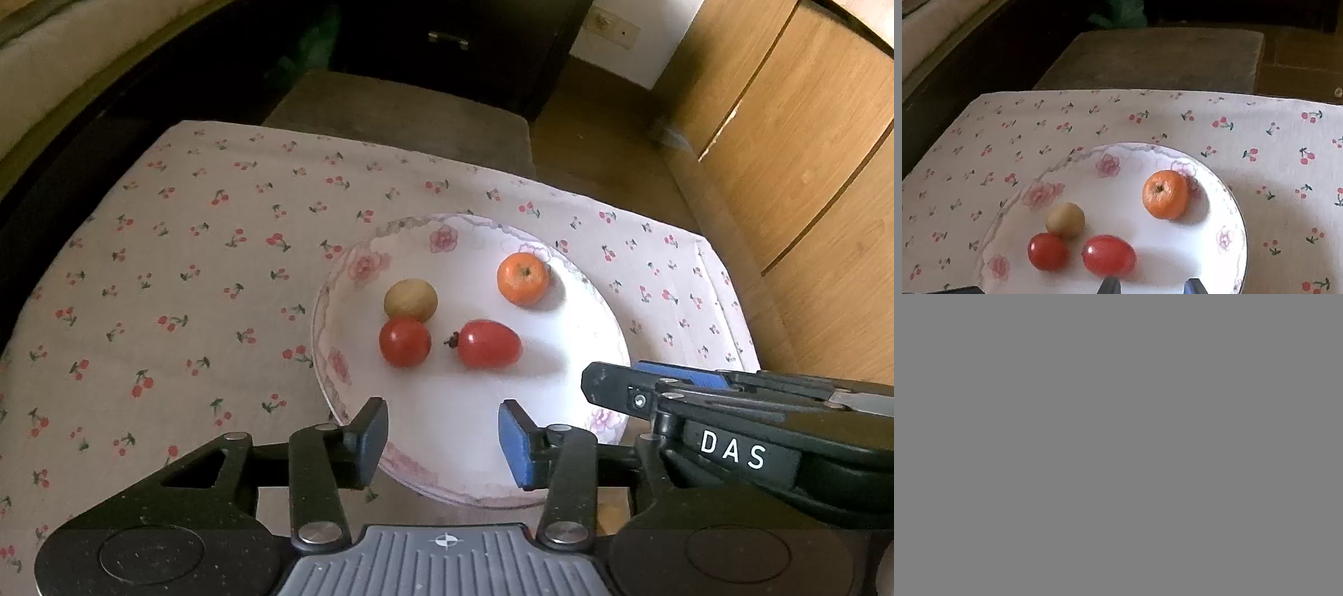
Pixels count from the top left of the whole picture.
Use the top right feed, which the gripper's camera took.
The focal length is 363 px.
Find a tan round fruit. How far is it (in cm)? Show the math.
Pixel: (1065, 220)
Endpoints: (1050, 212), (1084, 229)
Size in the image = √((1084 - 1050)² + (229 - 212)²) = 38 px
Actual size ≈ 2.8 cm
Distance = focal length · actual size / size in the image = 363 · 2.8 / 38 = 26.7 cm
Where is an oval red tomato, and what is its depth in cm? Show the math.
Pixel: (1109, 255)
Endpoints: (1081, 256), (1136, 256)
Size in the image = 1136 - 1081 = 55 px
Actual size ≈ 3.5 cm
Distance = focal length · actual size / size in the image = 363 · 3.5 / 55 = 23.1 cm
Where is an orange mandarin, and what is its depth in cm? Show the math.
Pixel: (1166, 193)
Endpoints: (1162, 219), (1170, 169)
Size in the image = √((1170 - 1162)² + (219 - 169)²) = 51 px
Actual size ≈ 3.5 cm
Distance = focal length · actual size / size in the image = 363 · 3.5 / 51 = 24.9 cm
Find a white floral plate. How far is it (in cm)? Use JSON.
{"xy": [1225, 239], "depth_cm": 22.4}
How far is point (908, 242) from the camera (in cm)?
30.6
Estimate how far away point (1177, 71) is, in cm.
40.0
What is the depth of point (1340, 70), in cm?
75.1
